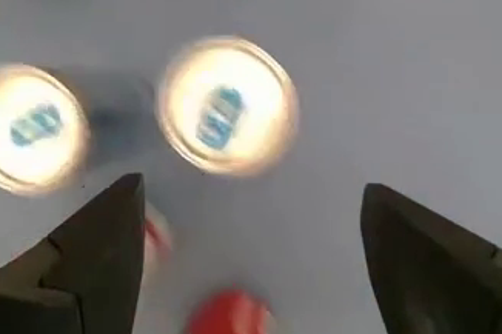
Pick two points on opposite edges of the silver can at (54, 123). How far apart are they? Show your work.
Actual size ~ 4.9 cm
Edges: (49, 190), (59, 70)
Size in pixels = sqrt((59 - 49)**2 + (190 - 70)**2) = 120 px
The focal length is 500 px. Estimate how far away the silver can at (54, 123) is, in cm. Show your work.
Depth = focal length * actual size / size in pixels = 500 * 4.9 / 120 = 20.4 cm
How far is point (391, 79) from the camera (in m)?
0.314
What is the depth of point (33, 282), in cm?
6.2
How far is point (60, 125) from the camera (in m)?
0.203
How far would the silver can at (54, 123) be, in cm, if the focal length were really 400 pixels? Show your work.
Depth = focal length * actual size / size in pixels = 400 * 4.9 / 120 = 16.3 cm
